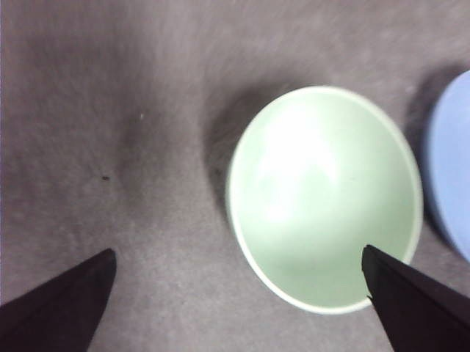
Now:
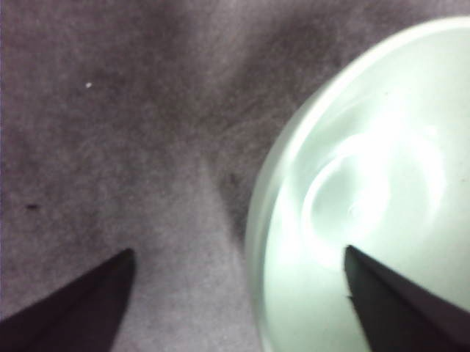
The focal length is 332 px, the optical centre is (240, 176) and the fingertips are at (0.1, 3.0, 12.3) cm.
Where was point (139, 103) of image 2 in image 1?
[167, 127]
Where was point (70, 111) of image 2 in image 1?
[131, 128]
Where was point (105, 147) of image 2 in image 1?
[148, 148]
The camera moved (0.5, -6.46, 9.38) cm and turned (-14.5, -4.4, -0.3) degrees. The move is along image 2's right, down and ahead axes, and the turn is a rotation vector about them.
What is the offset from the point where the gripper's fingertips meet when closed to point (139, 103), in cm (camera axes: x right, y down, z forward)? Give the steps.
In image 1: (167, 127)
Lens distortion: small
With the camera's turn undone = (167, 127) rotated by (14.5, 4.4, 0.3) degrees = (190, 37)
Parallax in y = 37 - 103 = -66 px
Pixels from centre = 37 - 176 = -139 px
Depth = (focal length * move down - pixels from centre * move ahead) / parallax = (332 * (-6.46) - (-139) * 9.38) / (-66) = (-2144.72 - (-1303.82)) / (-66) = -840.9 / (-66) = 12.7 cm
Right of the camera = (x - centre x) * depth / focal length = (139 - 240) * 12.7 / 332 = -3.9 cm
Down from the camera = (y - centre y) * depth / focal length = (103 - 176) * 12.7 / 332 = -2.8 cm
From the fingertips = (right, down, depth) - fingertips = (-3.9, -2.8, 12.7) - (0.1, 3.0, 12.3) = (-4.0, -5.8, 0.4) cm
Is that point where the fingertips would close? no
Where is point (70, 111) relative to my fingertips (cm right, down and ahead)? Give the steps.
In image 1: (131, 128)
Lens distortion: small
With the camera's turn undone = (131, 128) rotated by (14.5, 4.4, 0.3) degrees = (152, 39)
Parallax in x = 152 - 70 = 82 px
Pixels from centre = 152 - 240 = -88 px
Depth = (focal length * move right - pixels from centre * move ahead) / parallax = (332 * 0.5 - (-88) * 9.38) / 82 = (166 - (-825.44)) / 82 = 991.44 / 82 = 12.1 cm
Right of the camera = (x - centre x) * depth / focal length = (70 - 240) * 12.1 / 332 = -6.2 cm
Down from the camera = (y - centre y) * depth / focal length = (111 - 176) * 12.1 / 332 = -2.4 cm
From the fingertips = (right, down, depth) - fingertips = (-6.2, -2.4, 12.1) - (0.1, 3.0, 12.3) = (-6.3, -5.4, -0.2) cm
Is that point where the fingertips would close? no
